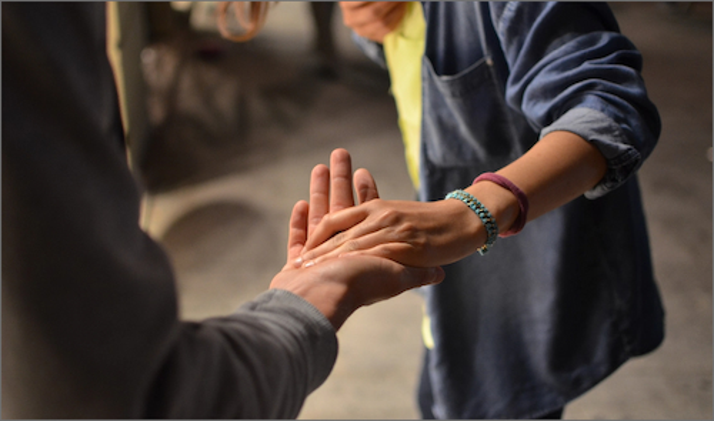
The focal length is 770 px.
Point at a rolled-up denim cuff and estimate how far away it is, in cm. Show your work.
Location: (604, 143)
Edge pixels: (570, 110), (627, 177)
Span in the image = √((627 - 570)² + (177 - 110)²) = 88 px
Physical span ≈ 9.8 cm
Distance from the camera = focal length × physical span / span in the image = 770 × 9.8 / 88 = 85.8 cm
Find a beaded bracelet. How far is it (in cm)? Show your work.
Location: (481, 216)
Edge pixels: (461, 190), (494, 241)
Span in the image = √((494 - 461)² + (241 - 190)²) = 61 px
Physical span ≈ 6.7 cm
Distance from the camera = focal length × physical span / span in the image = 770 × 6.7 / 61 = 84.6 cm
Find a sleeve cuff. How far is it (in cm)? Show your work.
Location: (303, 328)
Edge pixels: (269, 290), (332, 370)
Span in the image = √((332 - 269)² + (370 - 290)²) = 102 px
Physical span ≈ 8.7 cm
Distance from the camera = focal length × physical span / span in the image = 770 × 8.7 / 102 = 65.7 cm
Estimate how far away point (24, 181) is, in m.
0.500
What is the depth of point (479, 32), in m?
1.000
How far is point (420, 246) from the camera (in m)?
0.825
